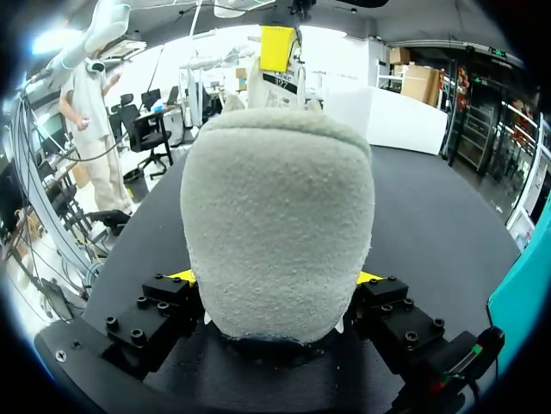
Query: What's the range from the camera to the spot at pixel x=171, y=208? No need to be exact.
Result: Close to 8 in.
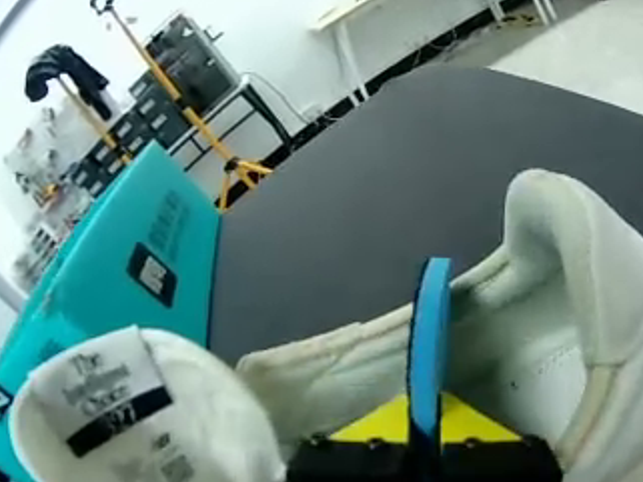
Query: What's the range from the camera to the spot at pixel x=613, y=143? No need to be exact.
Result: Close to 9 in.
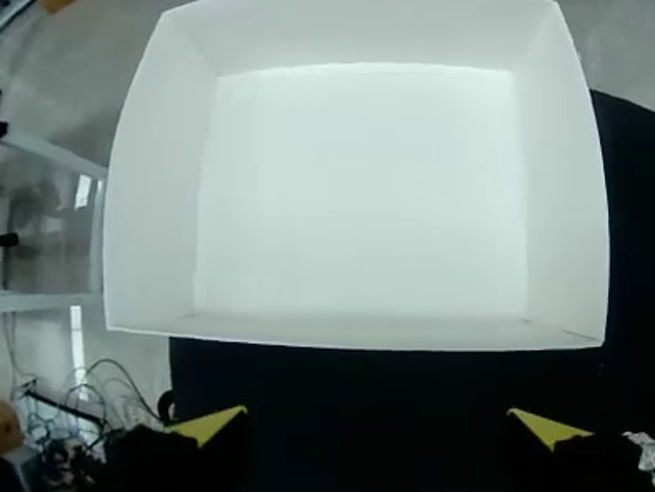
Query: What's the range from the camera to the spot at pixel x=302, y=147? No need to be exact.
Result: Close to 15 in.
